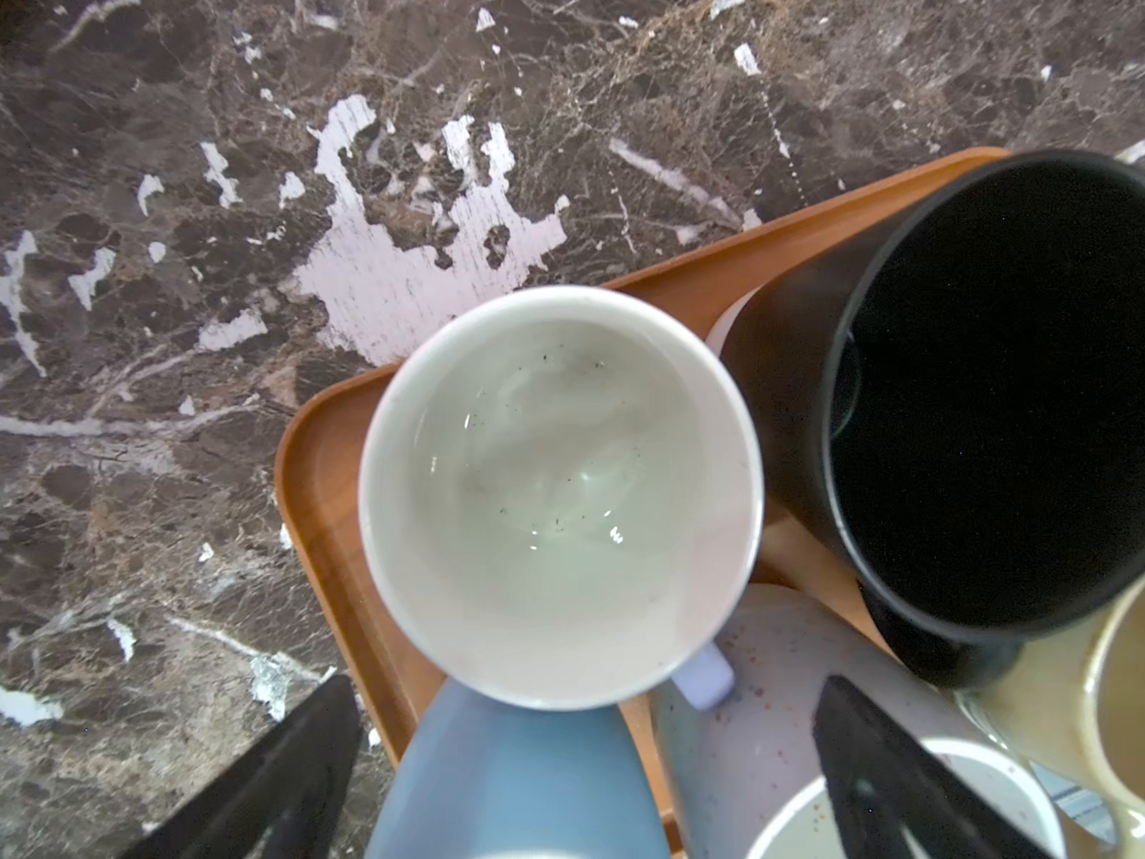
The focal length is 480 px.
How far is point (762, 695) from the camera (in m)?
0.136
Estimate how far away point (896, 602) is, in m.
0.095
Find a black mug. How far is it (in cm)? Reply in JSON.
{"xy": [989, 439], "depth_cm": 13.7}
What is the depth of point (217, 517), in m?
0.183
